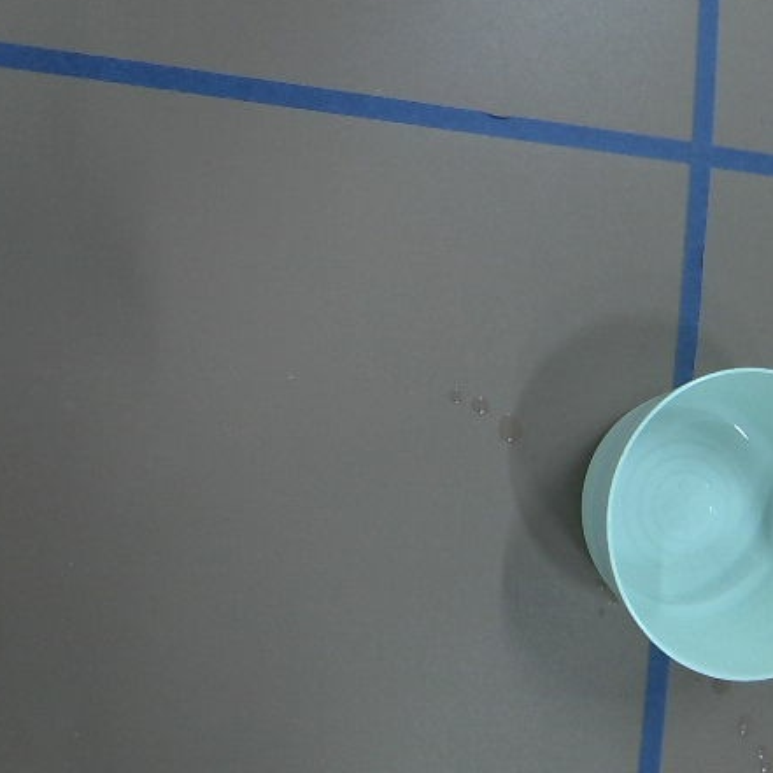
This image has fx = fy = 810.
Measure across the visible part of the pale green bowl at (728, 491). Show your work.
Real size ≈ 11.8 cm
Edges: (728, 370), (728, 679)
Size in pixels = 679 − 370 = 309 px
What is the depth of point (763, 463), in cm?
35.8
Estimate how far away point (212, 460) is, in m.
0.33
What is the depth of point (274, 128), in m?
0.34
